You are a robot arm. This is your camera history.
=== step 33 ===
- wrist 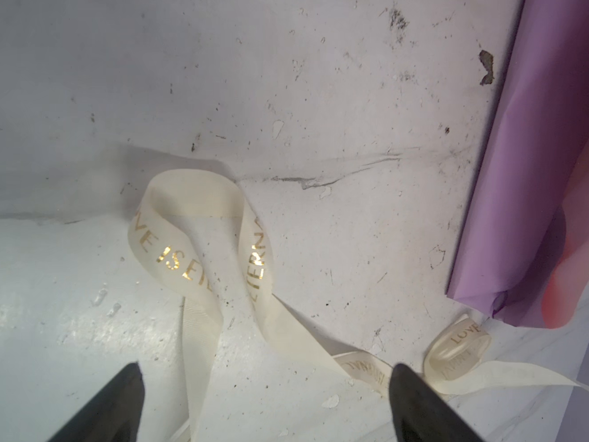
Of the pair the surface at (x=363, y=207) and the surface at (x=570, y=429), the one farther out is the surface at (x=570, y=429).
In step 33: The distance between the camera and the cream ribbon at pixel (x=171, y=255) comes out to 16.2 centimetres.
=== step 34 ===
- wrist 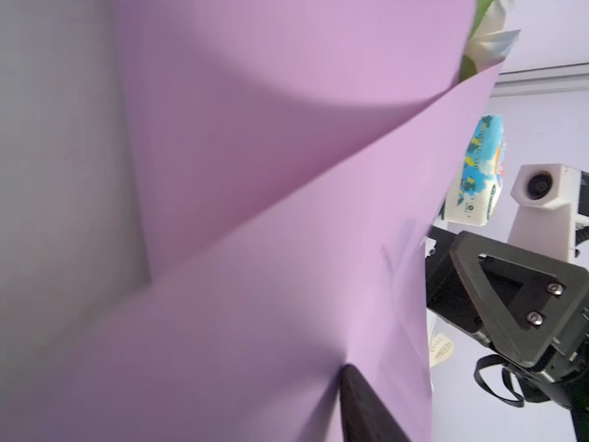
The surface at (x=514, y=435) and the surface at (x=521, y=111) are 55.0 centimetres apart.
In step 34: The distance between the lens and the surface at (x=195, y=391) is 8.3 centimetres.
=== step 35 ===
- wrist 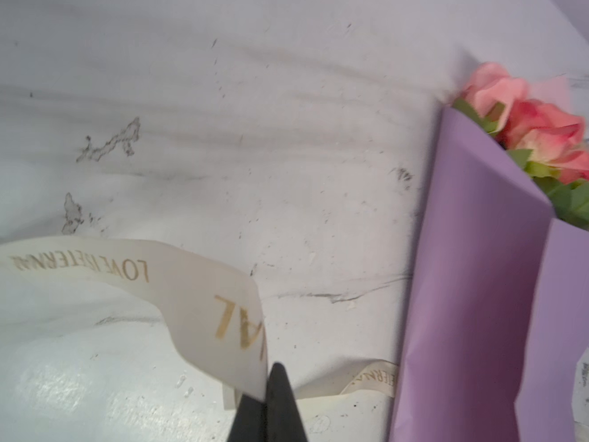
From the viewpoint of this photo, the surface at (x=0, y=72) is 17.1 centimetres away.
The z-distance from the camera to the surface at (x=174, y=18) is 21.4 centimetres.
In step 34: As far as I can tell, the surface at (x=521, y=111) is 54.3 centimetres from the camera.
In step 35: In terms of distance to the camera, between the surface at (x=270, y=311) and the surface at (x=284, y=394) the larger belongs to the surface at (x=270, y=311).
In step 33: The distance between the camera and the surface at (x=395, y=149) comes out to 24.2 centimetres.
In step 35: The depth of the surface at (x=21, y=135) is 17.5 centimetres.
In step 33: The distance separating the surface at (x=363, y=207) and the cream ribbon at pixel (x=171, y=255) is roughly 14.3 centimetres.
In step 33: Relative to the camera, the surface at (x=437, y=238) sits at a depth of 29.4 centimetres.
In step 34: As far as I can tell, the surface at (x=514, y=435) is 60.9 centimetres from the camera.
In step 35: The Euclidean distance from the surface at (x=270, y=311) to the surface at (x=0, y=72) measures 23.6 centimetres.
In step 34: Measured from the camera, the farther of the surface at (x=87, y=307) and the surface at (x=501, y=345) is the surface at (x=501, y=345).
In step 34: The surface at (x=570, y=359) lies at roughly 22.4 centimetres from the camera.
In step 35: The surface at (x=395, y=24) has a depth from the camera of 29.9 centimetres.
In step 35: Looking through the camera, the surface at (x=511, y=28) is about 37.0 centimetres away.
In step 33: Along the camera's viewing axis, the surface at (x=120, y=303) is 15.3 centimetres out.
